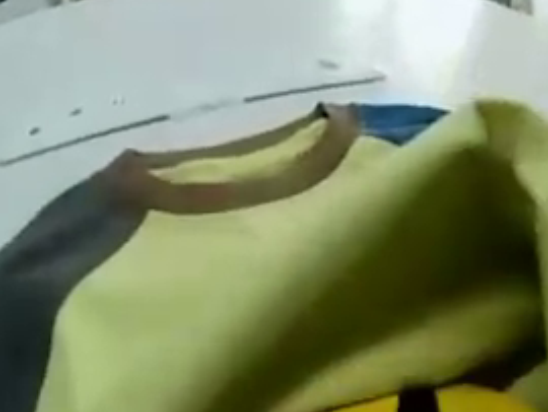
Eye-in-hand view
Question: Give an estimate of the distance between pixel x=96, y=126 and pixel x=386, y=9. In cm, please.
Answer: 42.7 centimeters

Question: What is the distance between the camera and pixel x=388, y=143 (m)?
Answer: 0.226 meters

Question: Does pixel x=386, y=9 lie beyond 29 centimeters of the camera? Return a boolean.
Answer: true

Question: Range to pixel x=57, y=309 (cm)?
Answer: 14.8 centimeters

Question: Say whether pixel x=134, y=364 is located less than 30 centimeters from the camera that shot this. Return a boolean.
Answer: true

